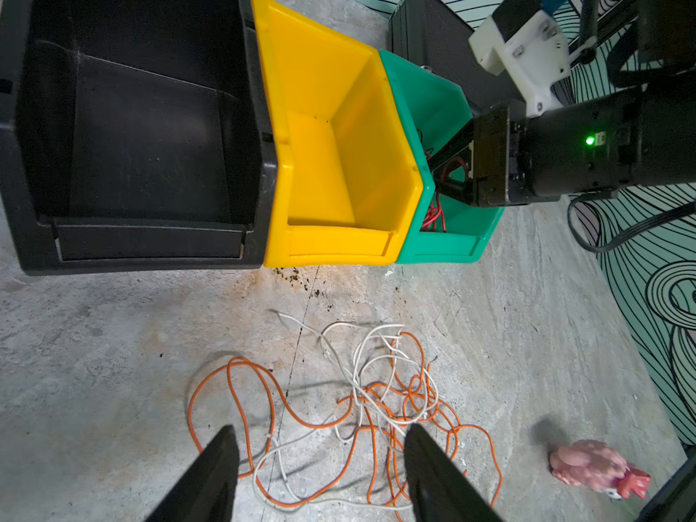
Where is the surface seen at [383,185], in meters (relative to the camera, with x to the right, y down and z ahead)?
(0.029, -0.060, 0.260)

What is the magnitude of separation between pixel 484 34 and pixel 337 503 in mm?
338

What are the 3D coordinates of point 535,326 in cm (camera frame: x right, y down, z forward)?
(24.3, 8.1, 40.7)

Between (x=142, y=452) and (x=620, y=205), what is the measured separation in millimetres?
838

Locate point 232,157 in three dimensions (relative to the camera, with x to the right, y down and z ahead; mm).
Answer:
(-89, -73, 216)

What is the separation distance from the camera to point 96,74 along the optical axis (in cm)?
20.2

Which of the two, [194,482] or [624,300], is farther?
[624,300]

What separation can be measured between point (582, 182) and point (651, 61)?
60 millimetres

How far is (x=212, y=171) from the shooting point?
0.741 ft

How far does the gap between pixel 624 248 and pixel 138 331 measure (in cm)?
81.4

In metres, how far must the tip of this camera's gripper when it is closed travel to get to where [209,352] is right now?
0.12

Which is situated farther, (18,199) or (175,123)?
(175,123)

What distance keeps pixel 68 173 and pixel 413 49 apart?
383mm

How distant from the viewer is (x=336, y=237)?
0.721 ft

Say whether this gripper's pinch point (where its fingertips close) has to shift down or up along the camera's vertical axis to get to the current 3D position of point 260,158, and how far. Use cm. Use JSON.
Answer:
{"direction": "up", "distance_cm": 10.7}

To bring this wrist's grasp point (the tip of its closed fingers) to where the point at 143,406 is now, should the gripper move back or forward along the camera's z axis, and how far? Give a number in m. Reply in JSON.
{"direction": "forward", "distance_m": 0.062}

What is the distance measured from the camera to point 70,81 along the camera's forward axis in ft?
0.60

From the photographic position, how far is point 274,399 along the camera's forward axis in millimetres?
195

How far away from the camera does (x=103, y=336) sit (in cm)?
15.6

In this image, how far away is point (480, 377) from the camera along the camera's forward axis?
0.32 metres

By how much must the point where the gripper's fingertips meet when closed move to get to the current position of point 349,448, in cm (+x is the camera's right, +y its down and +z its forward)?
(1.0, 7.5, 12.0)

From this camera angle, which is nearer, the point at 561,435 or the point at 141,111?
the point at 141,111

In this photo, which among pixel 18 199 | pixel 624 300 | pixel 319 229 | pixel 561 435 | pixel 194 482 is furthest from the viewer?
pixel 624 300

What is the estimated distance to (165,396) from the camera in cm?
16.2

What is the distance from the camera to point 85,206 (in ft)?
0.56

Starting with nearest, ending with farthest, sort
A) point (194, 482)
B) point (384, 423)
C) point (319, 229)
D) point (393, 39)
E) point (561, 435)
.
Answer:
1. point (194, 482)
2. point (319, 229)
3. point (384, 423)
4. point (561, 435)
5. point (393, 39)

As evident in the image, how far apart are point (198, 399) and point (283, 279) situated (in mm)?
98
